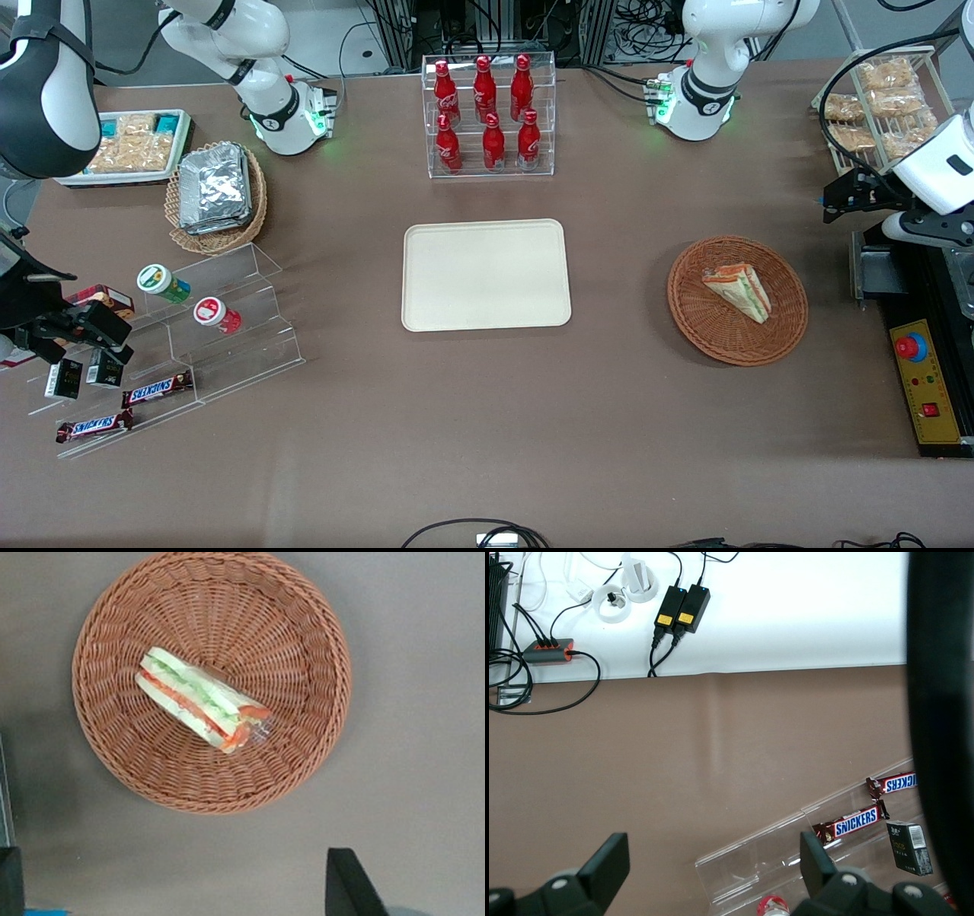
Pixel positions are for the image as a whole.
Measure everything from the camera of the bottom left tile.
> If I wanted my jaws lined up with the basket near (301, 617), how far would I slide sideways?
right 10.4 centimetres
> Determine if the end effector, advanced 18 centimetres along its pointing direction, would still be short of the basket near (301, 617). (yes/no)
yes
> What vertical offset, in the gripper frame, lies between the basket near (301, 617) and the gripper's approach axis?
up 6.4 centimetres
